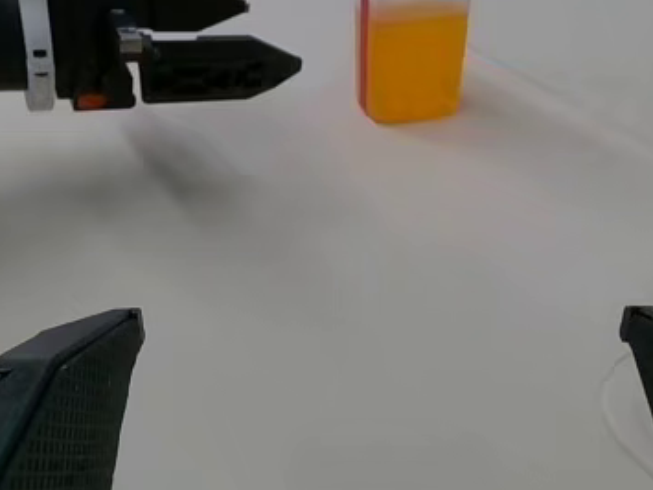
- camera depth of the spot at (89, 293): 29.3 centimetres.
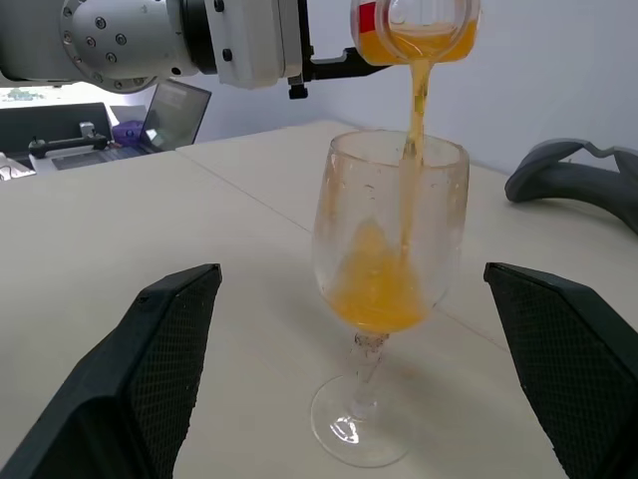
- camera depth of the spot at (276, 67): 19.3 centimetres.
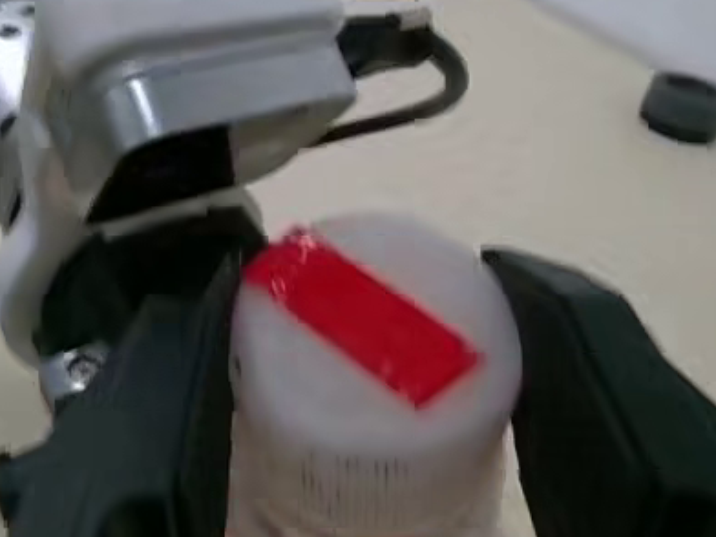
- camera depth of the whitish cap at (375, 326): 8.7 centimetres.
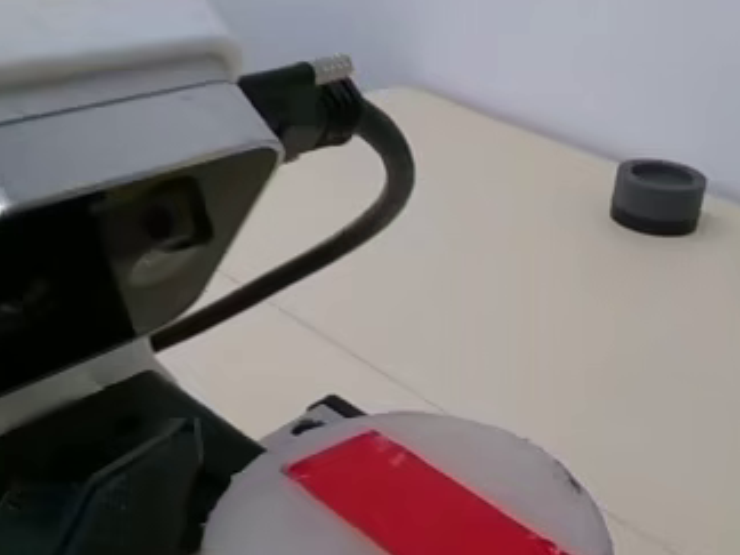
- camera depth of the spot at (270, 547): 8.6 centimetres.
